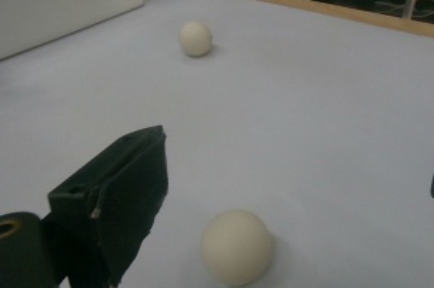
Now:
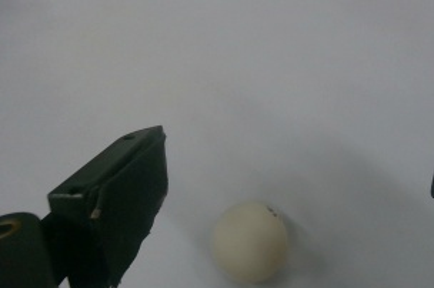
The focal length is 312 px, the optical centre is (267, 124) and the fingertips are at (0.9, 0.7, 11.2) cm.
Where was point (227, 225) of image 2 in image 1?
[217, 230]
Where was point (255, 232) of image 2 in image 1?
[243, 232]
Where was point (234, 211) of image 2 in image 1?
[223, 218]
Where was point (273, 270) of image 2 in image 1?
[260, 271]
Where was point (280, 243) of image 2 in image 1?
[265, 246]
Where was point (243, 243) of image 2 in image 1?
[233, 242]
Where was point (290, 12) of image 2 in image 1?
[257, 80]
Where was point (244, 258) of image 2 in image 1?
[235, 256]
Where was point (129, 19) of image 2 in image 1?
[118, 94]
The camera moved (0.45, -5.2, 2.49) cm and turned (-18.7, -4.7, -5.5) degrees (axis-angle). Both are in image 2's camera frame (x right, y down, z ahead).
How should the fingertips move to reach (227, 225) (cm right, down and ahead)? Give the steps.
Same point in image 1: (217, 230)
Lens distortion: small
With the camera's turn undone = (217, 230) rotated by (18.7, 4.7, 5.5) degrees = (240, 120)
Disparity in y = 120 − 225 = -105 px
Pixels from centre = 120 − 124 = -4 px
Depth = (focal length × move down − pixels from centre × move ahead) ÷ disparity = (312 × (-5.2) − (-4) × 2.49) ÷ (-105) = (-1622.4 − (-9.96)) ÷ (-105) = -1612.44 ÷ (-105) = 15.4 cm
Right of the camera = (x − centre x) × depth ÷ focal length = (227 − 267) × 15.4 ÷ 312 = -2.0 cm
Down from the camera = (y − centre y) × depth ÷ focal length = (225 − 124) × 15.4 ÷ 312 = 5.0 cm
From the fingertips = (right, down, depth) − fingertips = (-2.0, 5.0, 15.4) − (0.9, 0.7, 11.2) = (-2.9, 4.3, 4.2) cm
Between the fingers? no
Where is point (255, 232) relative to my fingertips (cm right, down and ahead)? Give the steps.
Same point in image 1: (243, 232)
Lens distortion: small
With the camera's turn undone = (243, 232) rotated by (18.7, 4.7, 5.5) degrees = (265, 125)
Disparity in y = 125 − 232 = -107 px
Pixels from centre = 125 − 124 = 1 px
Depth = (focal length × move down − pixels from centre × move ahead) ÷ disparity = (312 × (-5.2) − 1 × 2.49) ÷ (-107) = (-1622.4 − 2.49) ÷ (-107) = -1624.89 ÷ (-107) = 15.2 cm
Right of the camera = (x − centre x) × depth ÷ focal length = (255 − 267) × 15.2 ÷ 312 = -0.6 cm
Down from the camera = (y − centre y) × depth ÷ focal length = (232 − 124) × 15.2 ÷ 312 = 5.3 cm
From the fingertips = (right, down, depth) − fingertips = (-0.6, 5.3, 15.2) − (0.9, 0.7, 11.2) = (-1.5, 4.6, 4.0) cm
Between the fingers? no
